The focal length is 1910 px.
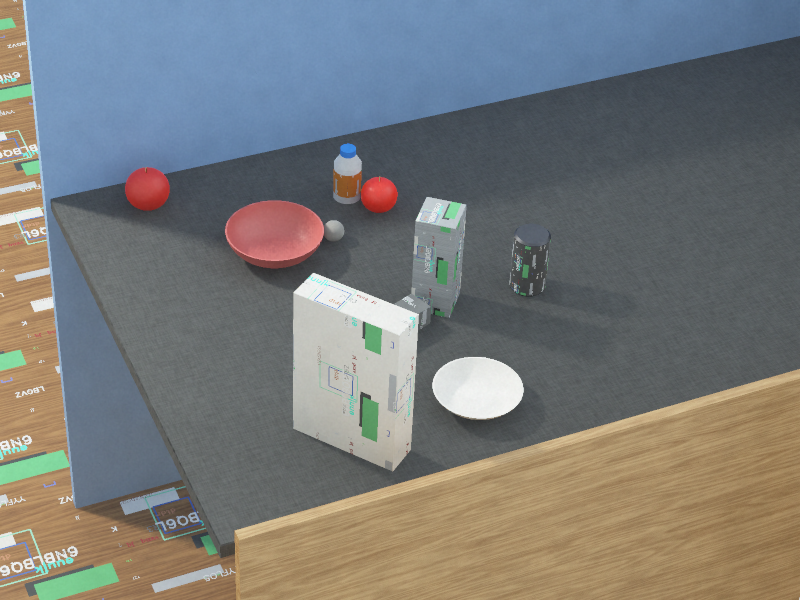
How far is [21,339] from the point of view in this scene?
458.4cm

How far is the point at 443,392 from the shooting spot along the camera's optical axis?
10.611ft

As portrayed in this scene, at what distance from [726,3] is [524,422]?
4.182ft

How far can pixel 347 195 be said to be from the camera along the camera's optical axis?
363.9 cm

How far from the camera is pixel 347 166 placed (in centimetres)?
360.2

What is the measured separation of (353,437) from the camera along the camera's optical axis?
3.104 m

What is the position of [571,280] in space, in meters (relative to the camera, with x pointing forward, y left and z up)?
(3.500, -0.315, 0.036)

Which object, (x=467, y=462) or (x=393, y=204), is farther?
(x=393, y=204)

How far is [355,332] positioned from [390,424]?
0.176 m

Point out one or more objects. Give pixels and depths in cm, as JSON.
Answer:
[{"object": "box", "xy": [353, 370], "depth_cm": 301.3}]

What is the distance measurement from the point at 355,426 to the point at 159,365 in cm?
40.2

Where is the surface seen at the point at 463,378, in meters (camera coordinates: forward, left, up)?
(3.270, -0.109, -0.135)

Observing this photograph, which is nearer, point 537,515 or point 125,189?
point 537,515

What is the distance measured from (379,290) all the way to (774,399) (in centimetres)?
75.5

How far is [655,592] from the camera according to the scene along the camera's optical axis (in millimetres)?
3317

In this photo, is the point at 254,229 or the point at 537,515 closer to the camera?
the point at 537,515

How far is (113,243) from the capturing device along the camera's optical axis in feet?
11.586

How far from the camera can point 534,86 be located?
12.991 ft
